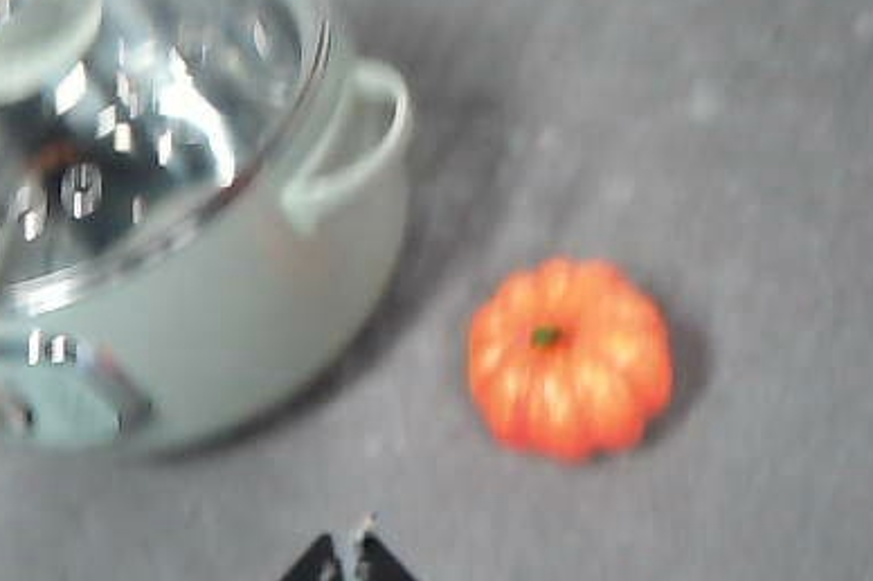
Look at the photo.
- Suppose the lid stays put and the orange pumpkin gets nudged toward it. Seen from the camera, does the orange pumpkin slide right or left?
= left
- Turn the picture a quarter turn clockwise: would the orange pumpkin be below or above the lid?
= below
- Along a one-metre shelf, which could you line up fewer of, end to end: the orange pumpkin or the pot at x=115, y=192?
= the pot
- Claim one says the orange pumpkin is the smaller object; claim two says the pot at x=115, y=192 is the smaller object. Which is wrong, claim one or claim two?
= claim two
